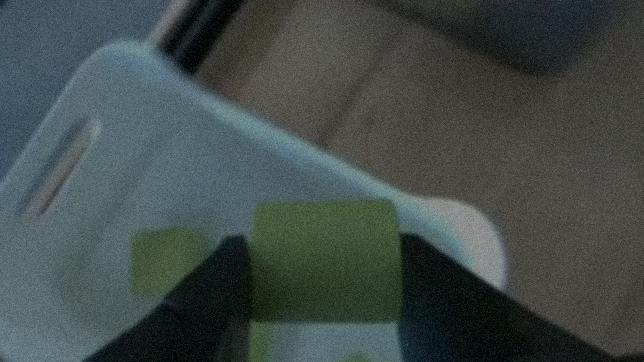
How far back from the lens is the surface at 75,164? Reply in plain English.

26.0 cm from the camera.

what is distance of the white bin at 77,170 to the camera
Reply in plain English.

Close to 25.2 cm.

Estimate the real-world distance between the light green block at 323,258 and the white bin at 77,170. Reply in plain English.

The distance is about 20.0 cm.

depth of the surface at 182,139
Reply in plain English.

29.2 cm.

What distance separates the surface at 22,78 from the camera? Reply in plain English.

Roughly 129.7 cm.

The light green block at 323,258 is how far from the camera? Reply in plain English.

The depth is 9.6 cm.

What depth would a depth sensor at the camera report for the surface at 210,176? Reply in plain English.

Roughly 28.4 cm from the viewpoint.

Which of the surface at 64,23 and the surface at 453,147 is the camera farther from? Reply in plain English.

Looks like the surface at 64,23.

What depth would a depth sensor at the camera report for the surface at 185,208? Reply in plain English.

28.2 cm or so.

